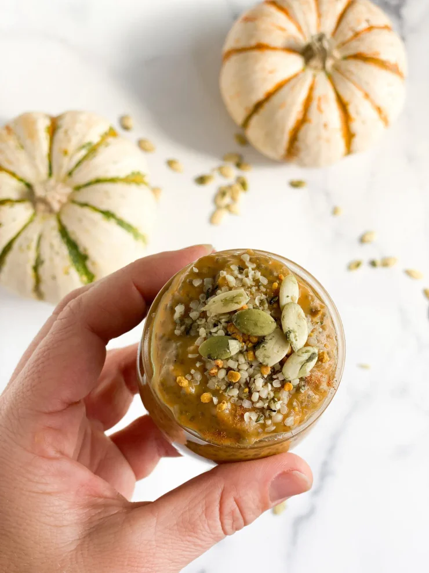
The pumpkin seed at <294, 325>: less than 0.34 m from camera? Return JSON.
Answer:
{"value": true}
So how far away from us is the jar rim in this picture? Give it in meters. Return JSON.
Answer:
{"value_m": 0.286}
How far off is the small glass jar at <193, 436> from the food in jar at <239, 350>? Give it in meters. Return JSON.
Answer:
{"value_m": 0.035}
